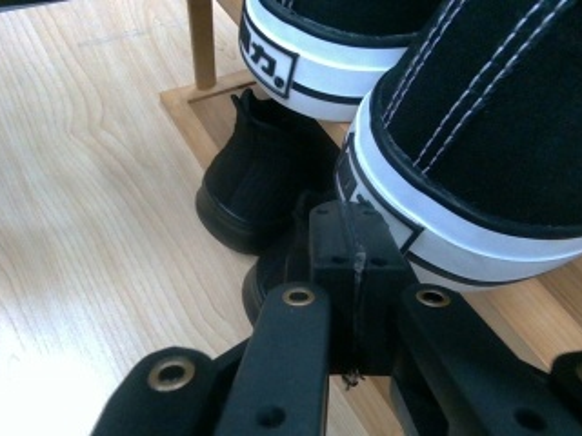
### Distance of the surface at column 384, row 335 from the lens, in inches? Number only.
3.3

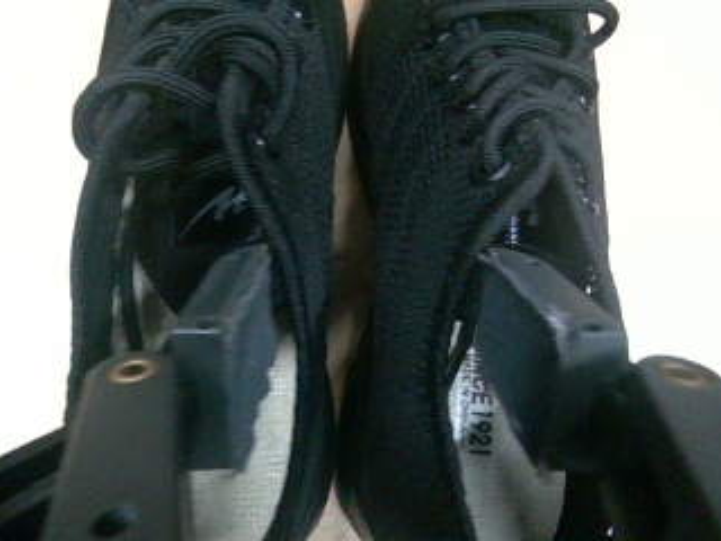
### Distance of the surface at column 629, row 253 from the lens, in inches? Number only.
8.9

